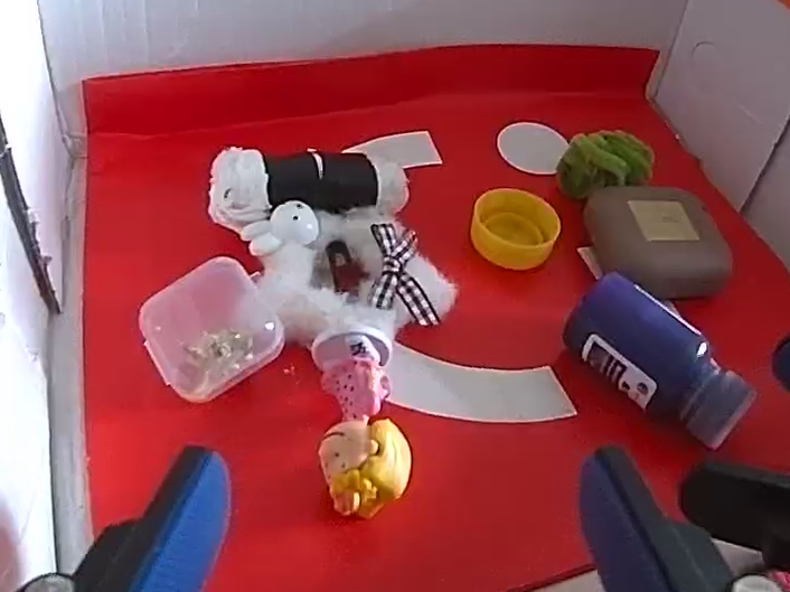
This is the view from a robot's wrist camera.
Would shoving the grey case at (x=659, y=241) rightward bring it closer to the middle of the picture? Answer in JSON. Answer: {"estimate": "no"}
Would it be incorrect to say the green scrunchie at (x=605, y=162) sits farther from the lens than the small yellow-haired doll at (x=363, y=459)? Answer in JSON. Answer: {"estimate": "no"}
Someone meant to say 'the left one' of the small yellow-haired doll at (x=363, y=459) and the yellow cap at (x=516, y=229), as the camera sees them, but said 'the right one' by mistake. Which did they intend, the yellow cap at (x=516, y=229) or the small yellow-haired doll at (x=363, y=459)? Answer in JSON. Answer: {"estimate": "the small yellow-haired doll"}
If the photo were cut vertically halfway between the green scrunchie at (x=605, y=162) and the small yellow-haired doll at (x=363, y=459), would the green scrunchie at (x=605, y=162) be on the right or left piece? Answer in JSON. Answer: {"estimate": "right"}
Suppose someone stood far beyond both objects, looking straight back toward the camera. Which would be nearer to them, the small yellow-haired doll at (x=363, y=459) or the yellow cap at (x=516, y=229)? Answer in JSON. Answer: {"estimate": "the yellow cap"}
